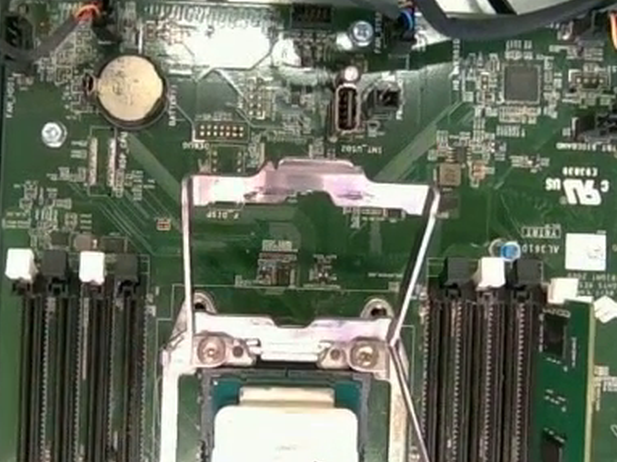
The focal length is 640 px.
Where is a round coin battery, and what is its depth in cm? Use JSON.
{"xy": [132, 89], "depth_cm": 19.4}
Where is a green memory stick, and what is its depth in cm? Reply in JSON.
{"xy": [564, 445], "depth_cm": 17.8}
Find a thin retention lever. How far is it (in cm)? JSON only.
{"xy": [418, 433], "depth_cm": 19.8}
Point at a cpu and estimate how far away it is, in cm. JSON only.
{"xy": [260, 435], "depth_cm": 19.1}
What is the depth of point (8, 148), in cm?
19.7
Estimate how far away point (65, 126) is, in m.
0.20
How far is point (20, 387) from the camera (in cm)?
19.2
